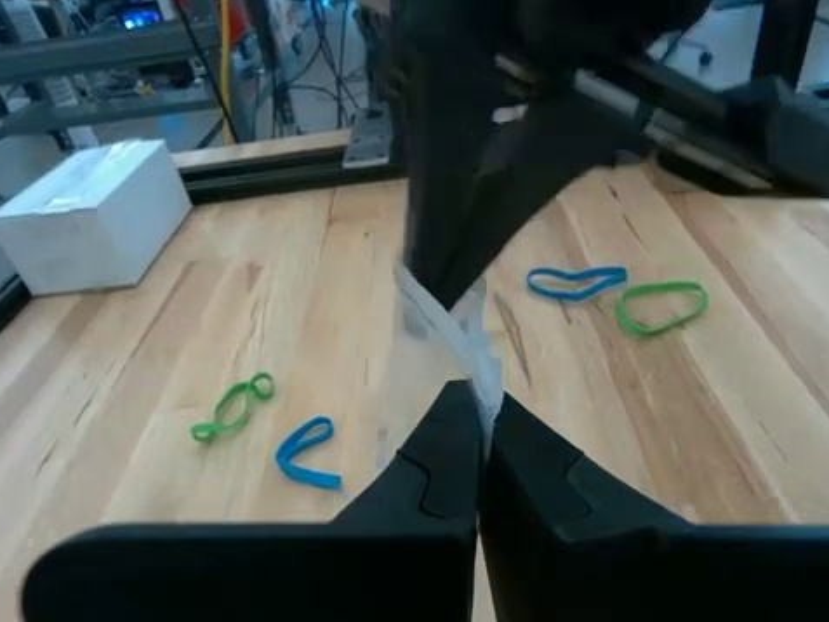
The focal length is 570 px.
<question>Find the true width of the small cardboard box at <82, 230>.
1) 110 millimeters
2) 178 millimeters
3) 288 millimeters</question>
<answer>2) 178 millimeters</answer>
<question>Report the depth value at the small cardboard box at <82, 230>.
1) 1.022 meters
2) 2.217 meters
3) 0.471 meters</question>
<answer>3) 0.471 meters</answer>
